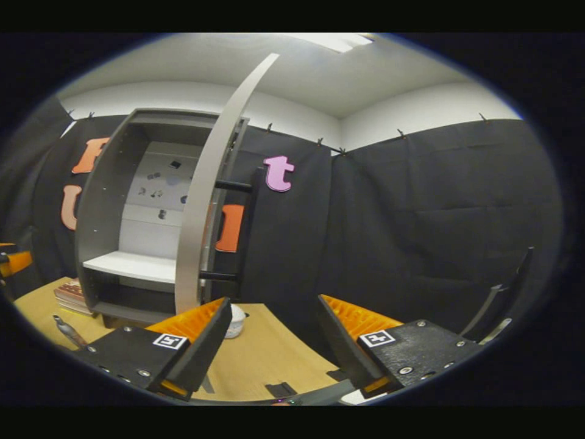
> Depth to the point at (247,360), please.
43.9cm
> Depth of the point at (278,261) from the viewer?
99.2cm
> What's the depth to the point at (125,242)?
54.3cm
